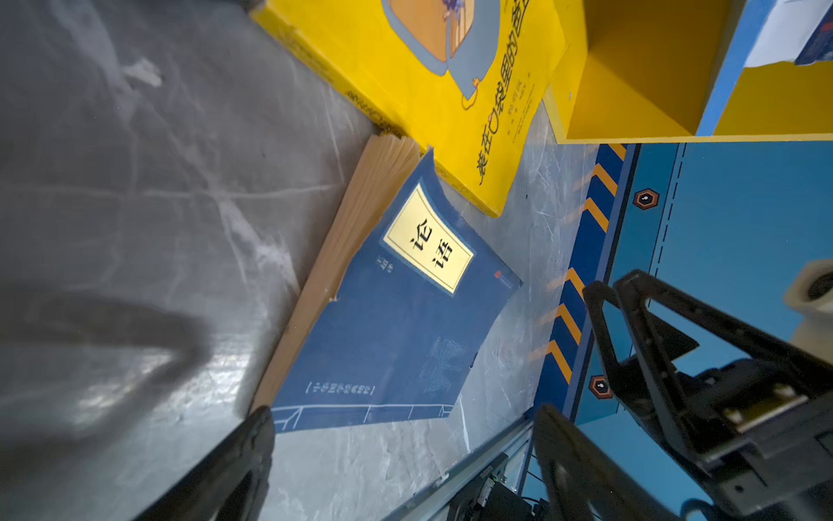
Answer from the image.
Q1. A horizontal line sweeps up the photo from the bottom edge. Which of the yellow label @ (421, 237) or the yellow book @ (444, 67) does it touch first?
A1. the yellow label

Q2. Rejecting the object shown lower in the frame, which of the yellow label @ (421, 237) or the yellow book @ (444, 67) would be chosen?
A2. the yellow book

